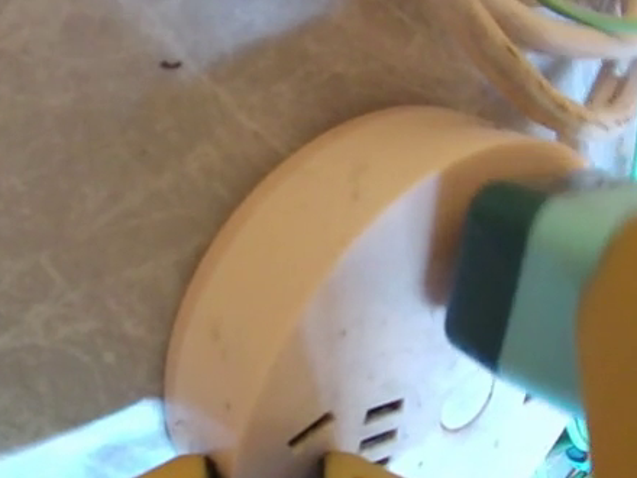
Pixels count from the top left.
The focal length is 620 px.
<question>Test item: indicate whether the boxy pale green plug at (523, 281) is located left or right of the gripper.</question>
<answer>Right, as far as I can tell.</answer>
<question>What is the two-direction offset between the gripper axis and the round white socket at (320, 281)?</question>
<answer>6 mm right and 35 mm up to line up with the round white socket at (320, 281).</answer>
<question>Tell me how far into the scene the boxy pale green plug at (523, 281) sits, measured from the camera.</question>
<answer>I'd say 69 mm.</answer>
